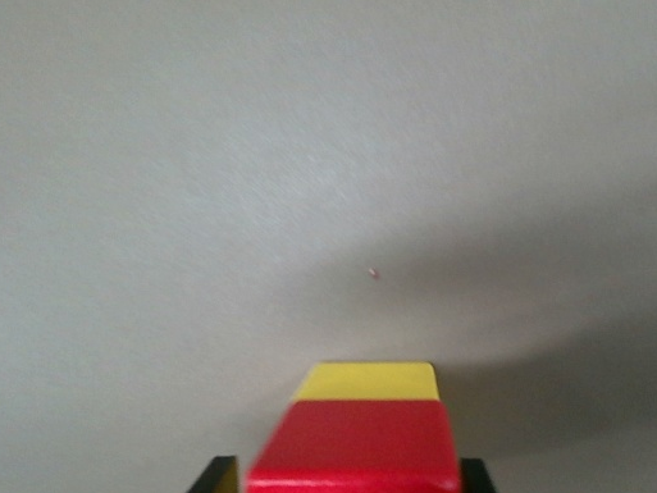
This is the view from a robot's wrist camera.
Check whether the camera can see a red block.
Yes
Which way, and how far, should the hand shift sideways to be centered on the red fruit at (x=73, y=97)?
Not in frame
